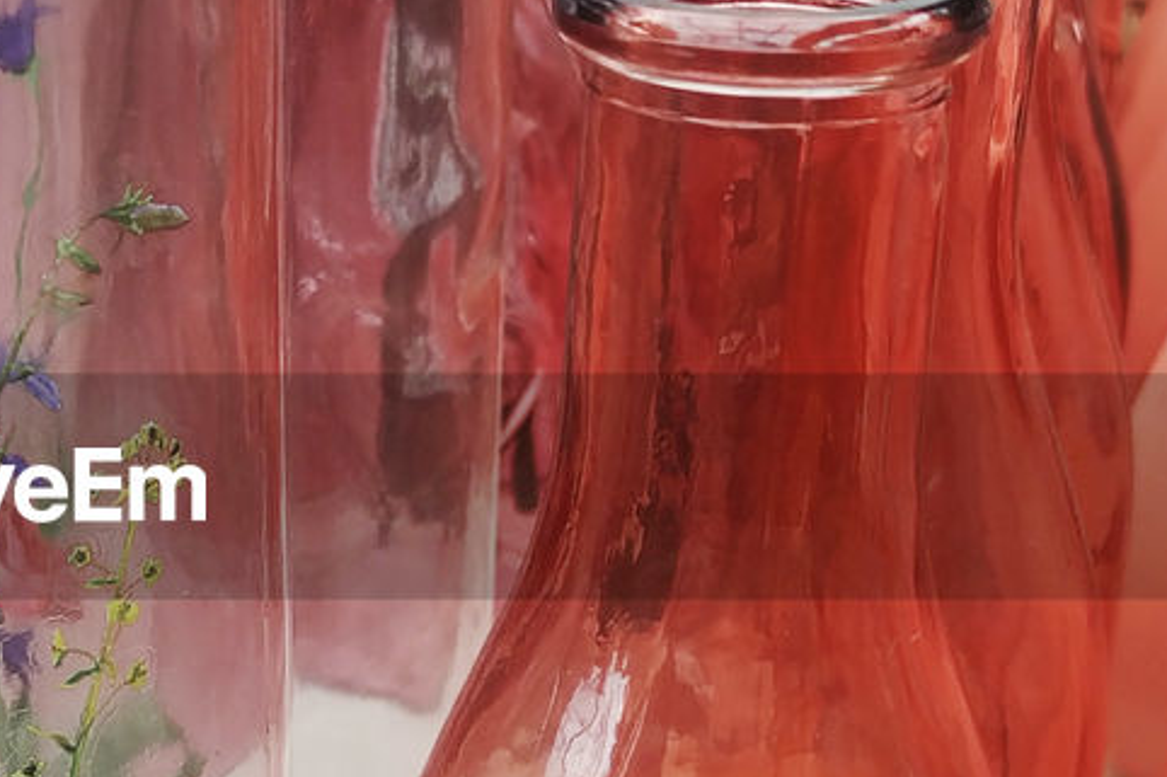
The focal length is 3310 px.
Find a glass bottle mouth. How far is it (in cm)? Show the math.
Location: (771, 10)
Edge pixels: (550, 6), (989, 18)
Apparent size = √((989 - 550)² + (18 - 6)²) = 439 px
Actual size ≈ 4.8 cm
Depth = focal length · actual size / apparent size = 3310 · 4.8 / 439 = 36.2 cm
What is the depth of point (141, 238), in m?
0.407
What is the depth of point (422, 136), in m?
0.523
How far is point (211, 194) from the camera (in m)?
0.411
